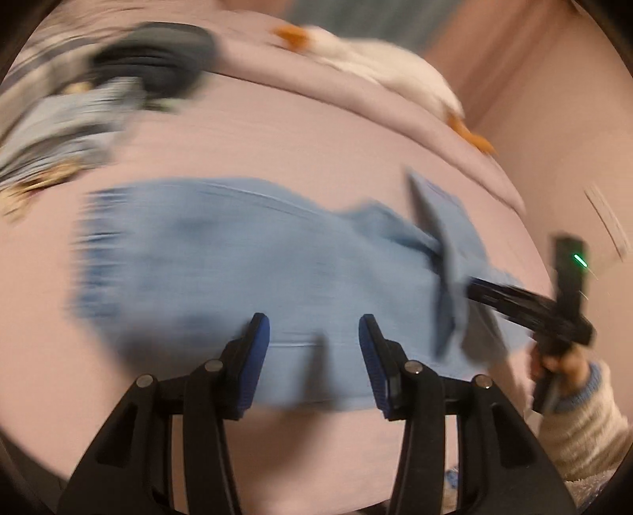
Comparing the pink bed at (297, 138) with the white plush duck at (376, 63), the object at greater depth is the white plush duck.
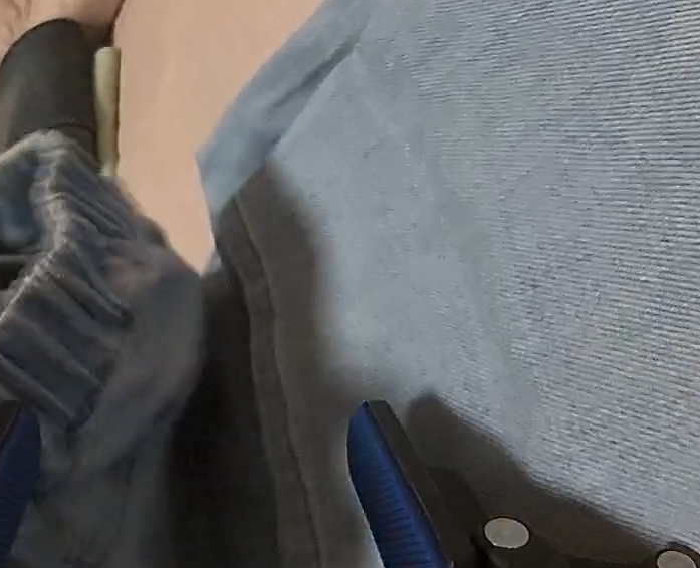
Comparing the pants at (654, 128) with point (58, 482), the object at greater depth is point (58, 482).
